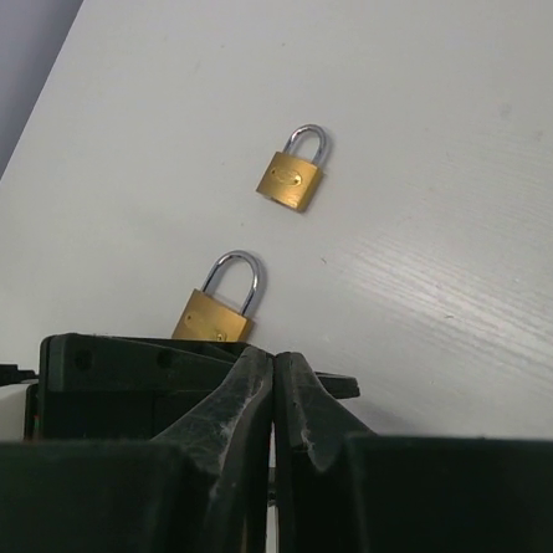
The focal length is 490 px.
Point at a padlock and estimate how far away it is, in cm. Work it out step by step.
Location: (290, 180)
Edge pixels: (280, 201), (318, 126)
Size in pixels = sqrt((318 - 280)^2 + (201 - 126)^2) = 84 px
Physical size ≈ 7.3 cm
Depth = focal length * physical size / size in pixels = 490 * 7.3 / 84 = 42.6 cm
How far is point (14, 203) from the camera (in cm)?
63.0
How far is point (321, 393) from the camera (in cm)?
10.1
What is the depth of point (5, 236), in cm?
62.5
